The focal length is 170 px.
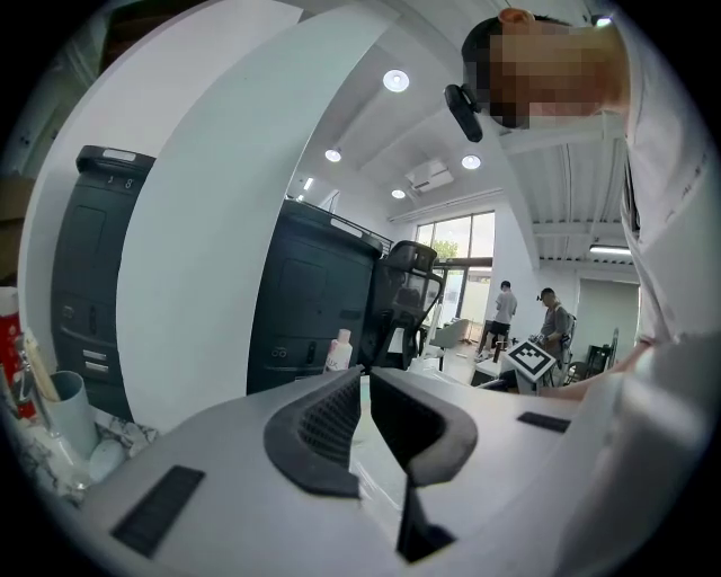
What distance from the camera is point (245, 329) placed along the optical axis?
0.199 m

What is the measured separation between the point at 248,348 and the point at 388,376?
0.686ft

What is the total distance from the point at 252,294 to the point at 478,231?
19.762 feet

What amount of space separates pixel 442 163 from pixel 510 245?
9.550ft

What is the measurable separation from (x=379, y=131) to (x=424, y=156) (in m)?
1.438

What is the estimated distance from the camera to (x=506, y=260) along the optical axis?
3648mm

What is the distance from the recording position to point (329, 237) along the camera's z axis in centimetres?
56.4

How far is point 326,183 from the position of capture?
5.022 meters

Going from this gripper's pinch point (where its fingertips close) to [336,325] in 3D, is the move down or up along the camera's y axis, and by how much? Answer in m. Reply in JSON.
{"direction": "down", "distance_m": 0.093}

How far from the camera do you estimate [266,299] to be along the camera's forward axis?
0.469 meters

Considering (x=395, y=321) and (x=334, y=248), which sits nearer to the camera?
(x=334, y=248)

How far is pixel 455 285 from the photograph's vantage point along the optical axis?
5.006m

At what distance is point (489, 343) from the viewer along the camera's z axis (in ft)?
8.766

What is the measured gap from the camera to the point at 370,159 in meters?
4.478

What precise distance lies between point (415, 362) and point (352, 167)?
625.3 cm

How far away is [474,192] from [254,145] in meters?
5.754

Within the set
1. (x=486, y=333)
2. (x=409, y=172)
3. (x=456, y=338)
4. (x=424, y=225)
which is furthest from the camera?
(x=424, y=225)

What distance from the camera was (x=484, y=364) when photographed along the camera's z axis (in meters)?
1.031

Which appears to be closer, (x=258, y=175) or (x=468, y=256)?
(x=258, y=175)

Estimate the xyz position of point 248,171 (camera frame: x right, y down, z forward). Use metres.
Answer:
(-0.149, -0.153, 0.177)

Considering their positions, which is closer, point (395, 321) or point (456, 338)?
point (395, 321)

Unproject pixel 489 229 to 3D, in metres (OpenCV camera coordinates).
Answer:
(3.873, -1.701, 4.216)

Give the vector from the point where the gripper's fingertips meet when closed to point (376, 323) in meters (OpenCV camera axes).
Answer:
(0.093, 0.173, 0.884)

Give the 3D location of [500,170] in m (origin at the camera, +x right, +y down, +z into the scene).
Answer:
(3.882, -3.188, 3.326)

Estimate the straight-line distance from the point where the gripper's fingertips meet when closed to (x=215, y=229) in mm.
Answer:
231

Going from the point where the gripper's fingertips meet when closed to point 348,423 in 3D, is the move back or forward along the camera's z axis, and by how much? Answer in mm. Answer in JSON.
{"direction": "back", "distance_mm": 26}

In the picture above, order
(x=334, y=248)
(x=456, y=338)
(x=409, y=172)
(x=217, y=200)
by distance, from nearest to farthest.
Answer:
(x=217, y=200), (x=334, y=248), (x=456, y=338), (x=409, y=172)
